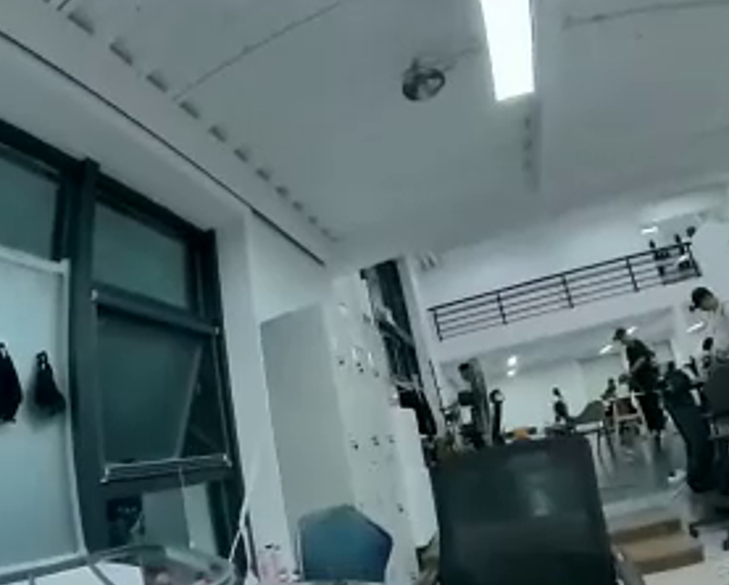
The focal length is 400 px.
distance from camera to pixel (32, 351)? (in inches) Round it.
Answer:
Roughly 50 in from the viewpoint.
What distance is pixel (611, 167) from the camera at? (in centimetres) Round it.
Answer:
About 310 cm from the camera.
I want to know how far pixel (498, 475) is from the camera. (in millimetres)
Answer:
Approximately 1057 mm.
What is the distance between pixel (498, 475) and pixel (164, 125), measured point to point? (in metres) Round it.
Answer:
Just about 2.17 m.
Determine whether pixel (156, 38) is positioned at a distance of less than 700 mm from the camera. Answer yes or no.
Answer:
No
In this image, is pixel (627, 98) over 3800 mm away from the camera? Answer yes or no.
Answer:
No
